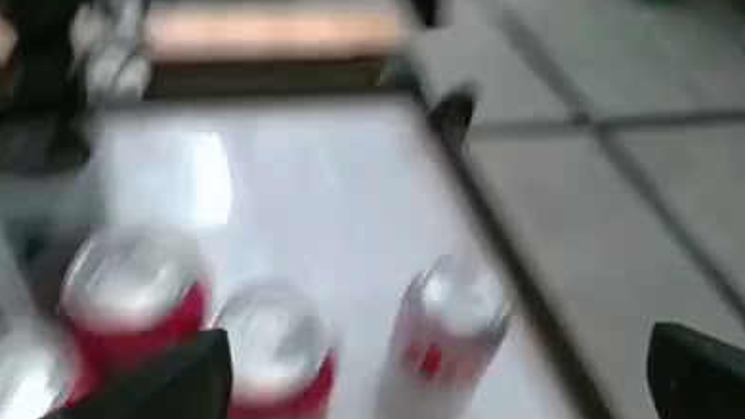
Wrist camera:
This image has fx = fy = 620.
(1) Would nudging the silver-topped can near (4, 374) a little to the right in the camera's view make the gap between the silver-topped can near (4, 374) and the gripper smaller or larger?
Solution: smaller
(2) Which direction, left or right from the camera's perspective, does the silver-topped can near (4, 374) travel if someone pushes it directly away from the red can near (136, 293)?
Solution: left
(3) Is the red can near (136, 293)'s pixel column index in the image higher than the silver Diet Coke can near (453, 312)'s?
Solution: no
